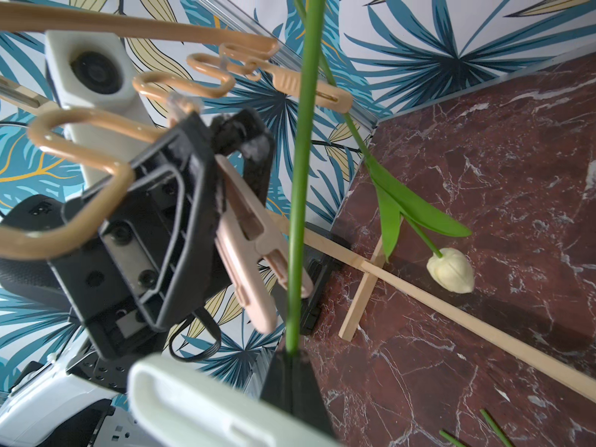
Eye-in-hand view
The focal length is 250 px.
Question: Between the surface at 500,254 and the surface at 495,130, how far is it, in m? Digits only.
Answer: 0.196

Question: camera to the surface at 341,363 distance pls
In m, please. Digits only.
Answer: 0.487

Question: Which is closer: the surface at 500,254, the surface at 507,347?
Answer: surface at 507,347

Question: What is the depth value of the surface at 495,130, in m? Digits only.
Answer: 0.409

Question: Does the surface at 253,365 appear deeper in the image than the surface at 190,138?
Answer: Yep

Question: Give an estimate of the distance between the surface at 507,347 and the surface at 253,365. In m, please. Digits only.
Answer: 0.688

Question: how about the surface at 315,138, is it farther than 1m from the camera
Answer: Nope

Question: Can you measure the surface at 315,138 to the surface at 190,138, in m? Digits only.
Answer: 0.717

